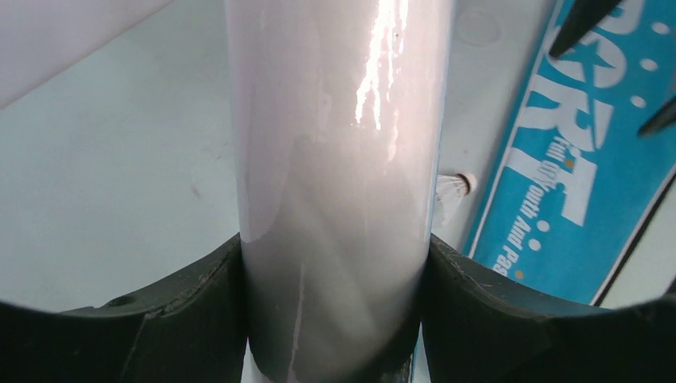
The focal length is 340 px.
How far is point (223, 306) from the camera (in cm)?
9.7
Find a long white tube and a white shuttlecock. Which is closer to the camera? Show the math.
Long white tube: pixel (339, 61), depth: about 7.5 cm
White shuttlecock: pixel (456, 185), depth: about 36.5 cm
Depths: 7.5 < 36.5
Answer: long white tube
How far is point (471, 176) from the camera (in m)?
0.379
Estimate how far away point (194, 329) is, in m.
0.078
